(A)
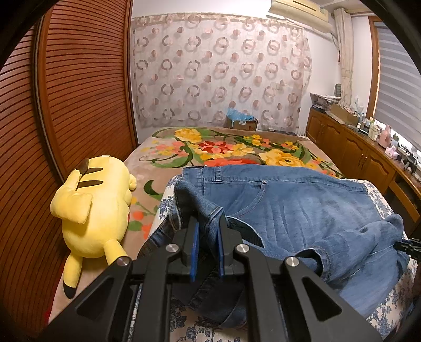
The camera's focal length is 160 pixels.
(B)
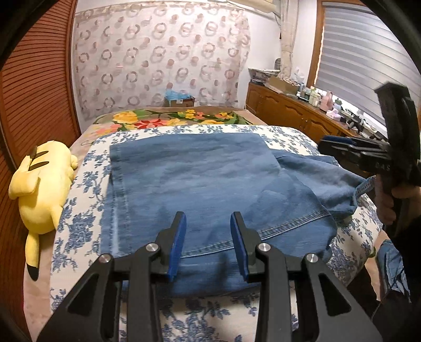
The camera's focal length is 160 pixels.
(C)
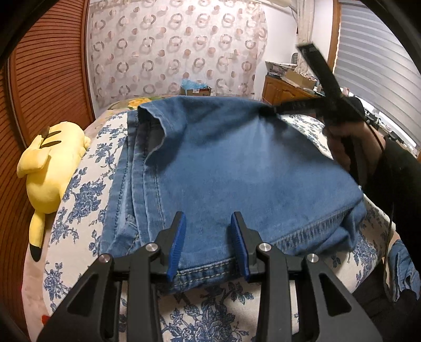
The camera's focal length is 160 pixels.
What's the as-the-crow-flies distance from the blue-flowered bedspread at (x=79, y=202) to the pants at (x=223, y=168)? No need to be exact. 0.19 m
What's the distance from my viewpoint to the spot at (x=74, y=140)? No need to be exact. 0.43 m
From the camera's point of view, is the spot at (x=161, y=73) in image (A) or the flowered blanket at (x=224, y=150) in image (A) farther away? The spot at (x=161, y=73) in image (A)
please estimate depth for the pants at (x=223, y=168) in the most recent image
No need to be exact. 0.17 m
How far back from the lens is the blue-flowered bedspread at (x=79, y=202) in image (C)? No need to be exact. 0.16 m
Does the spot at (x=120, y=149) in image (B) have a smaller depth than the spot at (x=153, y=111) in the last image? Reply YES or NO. NO
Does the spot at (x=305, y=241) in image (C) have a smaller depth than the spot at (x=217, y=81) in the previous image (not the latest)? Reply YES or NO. YES
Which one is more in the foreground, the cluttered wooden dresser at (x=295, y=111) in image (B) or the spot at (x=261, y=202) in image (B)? The spot at (x=261, y=202) in image (B)
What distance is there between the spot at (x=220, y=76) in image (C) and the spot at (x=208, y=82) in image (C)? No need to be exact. 0.17 m
